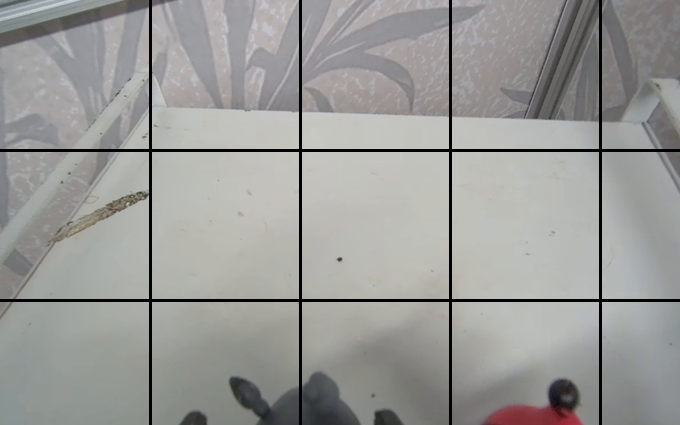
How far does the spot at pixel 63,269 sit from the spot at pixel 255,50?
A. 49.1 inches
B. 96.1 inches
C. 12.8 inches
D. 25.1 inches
C.
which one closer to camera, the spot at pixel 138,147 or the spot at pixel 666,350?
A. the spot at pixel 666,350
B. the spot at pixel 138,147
A.
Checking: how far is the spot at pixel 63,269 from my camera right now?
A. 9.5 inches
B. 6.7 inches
B.
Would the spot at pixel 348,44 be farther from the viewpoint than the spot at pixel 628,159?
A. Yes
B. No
A.
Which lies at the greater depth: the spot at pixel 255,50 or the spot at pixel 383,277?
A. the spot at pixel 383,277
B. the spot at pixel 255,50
B.
